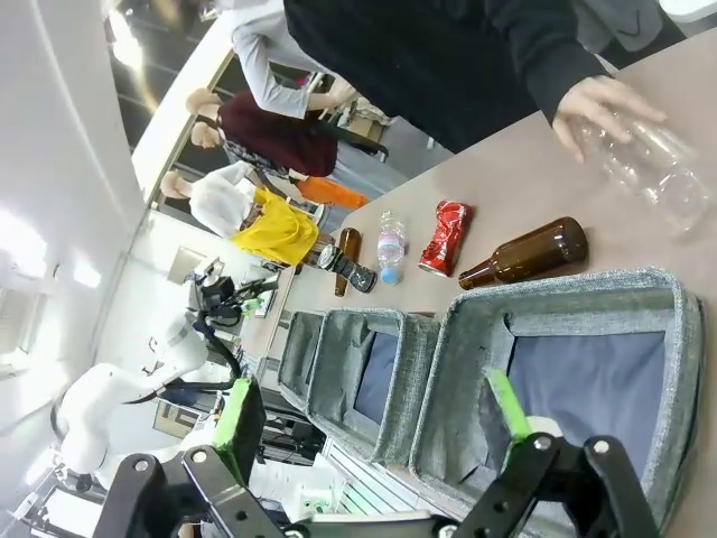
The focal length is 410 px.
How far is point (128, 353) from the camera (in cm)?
507.9
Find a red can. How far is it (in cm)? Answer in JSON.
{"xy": [454, 215], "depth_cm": 63.9}
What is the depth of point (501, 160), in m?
0.623
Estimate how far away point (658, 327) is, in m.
0.285
